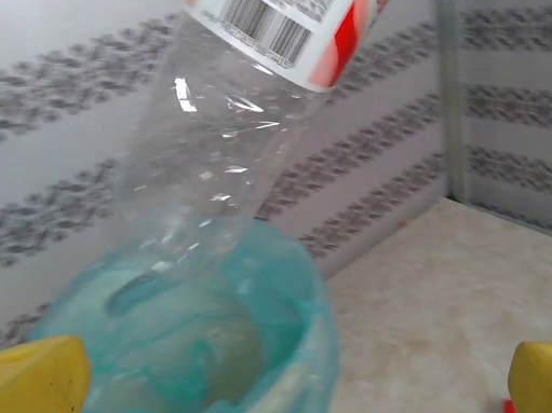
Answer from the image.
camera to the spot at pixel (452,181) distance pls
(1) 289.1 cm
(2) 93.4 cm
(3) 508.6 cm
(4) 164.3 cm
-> (2) 93.4 cm
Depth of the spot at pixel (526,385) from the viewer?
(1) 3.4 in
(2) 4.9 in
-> (1) 3.4 in
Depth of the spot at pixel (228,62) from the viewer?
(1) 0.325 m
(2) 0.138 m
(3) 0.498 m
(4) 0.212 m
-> (2) 0.138 m
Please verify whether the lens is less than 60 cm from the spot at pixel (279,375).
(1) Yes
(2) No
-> (1) Yes
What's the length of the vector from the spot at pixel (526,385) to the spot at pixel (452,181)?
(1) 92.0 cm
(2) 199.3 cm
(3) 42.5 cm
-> (1) 92.0 cm
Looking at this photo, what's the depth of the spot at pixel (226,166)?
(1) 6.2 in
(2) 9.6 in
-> (1) 6.2 in
